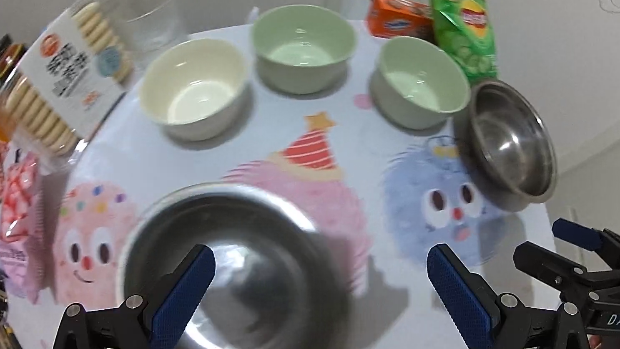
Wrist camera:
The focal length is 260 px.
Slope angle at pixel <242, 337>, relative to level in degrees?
Roughly 3 deg
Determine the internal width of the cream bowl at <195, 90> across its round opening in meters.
Roughly 0.105 m
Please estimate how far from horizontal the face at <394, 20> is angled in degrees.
Roughly 89 deg
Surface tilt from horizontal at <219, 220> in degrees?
Roughly 61 deg
